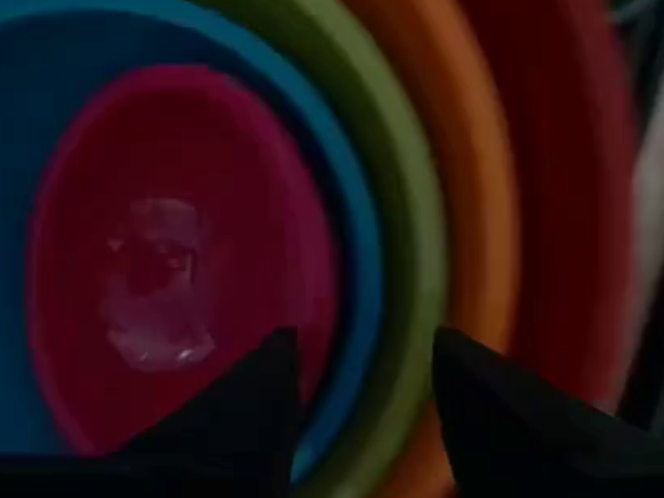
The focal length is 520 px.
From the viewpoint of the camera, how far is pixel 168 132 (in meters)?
0.156

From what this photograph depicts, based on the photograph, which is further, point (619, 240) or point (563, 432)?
point (619, 240)

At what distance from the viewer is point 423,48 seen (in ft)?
0.413

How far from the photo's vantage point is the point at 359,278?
0.138 m

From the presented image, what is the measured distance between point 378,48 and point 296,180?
40 mm

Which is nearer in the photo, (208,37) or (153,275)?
(208,37)

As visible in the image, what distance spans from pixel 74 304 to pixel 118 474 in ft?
0.486

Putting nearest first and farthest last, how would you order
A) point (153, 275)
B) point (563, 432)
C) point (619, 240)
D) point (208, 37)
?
point (563, 432)
point (619, 240)
point (208, 37)
point (153, 275)

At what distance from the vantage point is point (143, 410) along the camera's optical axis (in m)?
0.160

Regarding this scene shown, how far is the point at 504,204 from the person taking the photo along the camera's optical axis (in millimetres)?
126

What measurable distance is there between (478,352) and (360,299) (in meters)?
0.051

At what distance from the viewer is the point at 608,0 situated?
19.2cm

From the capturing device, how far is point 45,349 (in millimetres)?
159

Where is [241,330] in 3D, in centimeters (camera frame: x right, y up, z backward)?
(-2.8, -2.5, -15.8)

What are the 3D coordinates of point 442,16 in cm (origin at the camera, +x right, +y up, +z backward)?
(2.6, 5.4, -12.2)

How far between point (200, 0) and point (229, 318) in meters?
0.092

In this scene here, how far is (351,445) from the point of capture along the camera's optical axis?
5.20 inches

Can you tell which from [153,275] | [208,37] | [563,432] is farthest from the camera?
[153,275]

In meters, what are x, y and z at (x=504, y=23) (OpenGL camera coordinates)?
(0.040, 0.053, -0.123)

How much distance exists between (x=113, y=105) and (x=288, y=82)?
54 mm

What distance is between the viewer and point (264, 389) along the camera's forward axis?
73mm

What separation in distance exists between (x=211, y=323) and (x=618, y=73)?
0.128m

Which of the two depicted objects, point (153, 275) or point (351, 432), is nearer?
point (351, 432)
